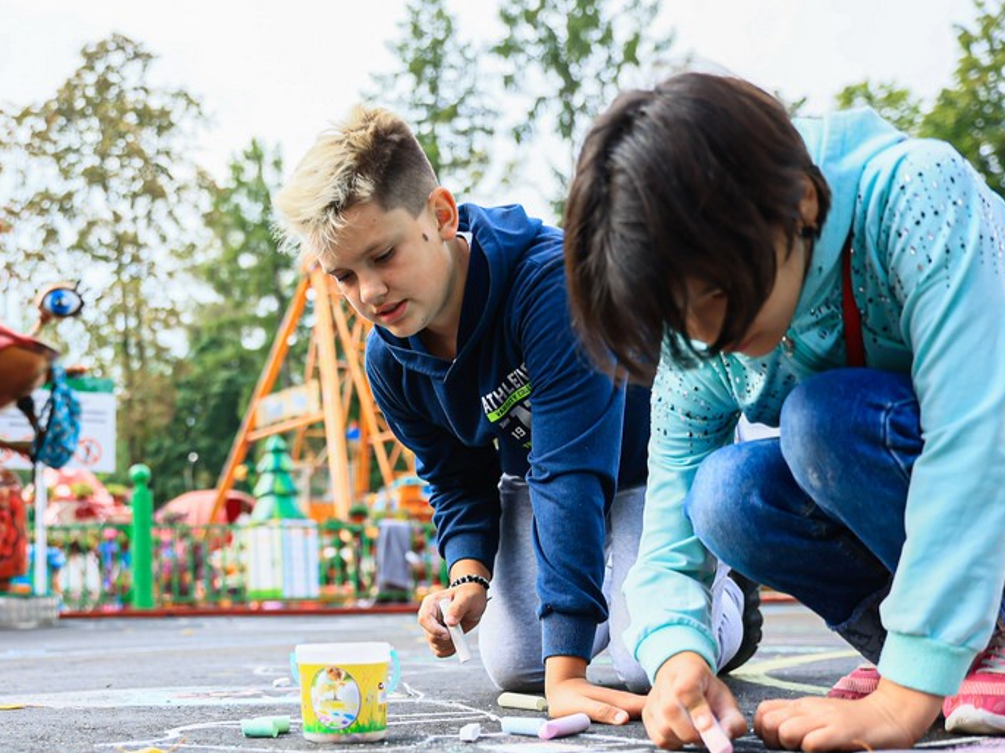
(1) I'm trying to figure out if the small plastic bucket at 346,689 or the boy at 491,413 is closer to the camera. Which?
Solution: The small plastic bucket.
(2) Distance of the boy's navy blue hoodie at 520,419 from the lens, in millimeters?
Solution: 2101 millimeters.
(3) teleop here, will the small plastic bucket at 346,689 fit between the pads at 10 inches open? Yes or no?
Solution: Yes.
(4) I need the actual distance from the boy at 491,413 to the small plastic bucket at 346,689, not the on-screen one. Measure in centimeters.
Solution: 49.4 centimeters.
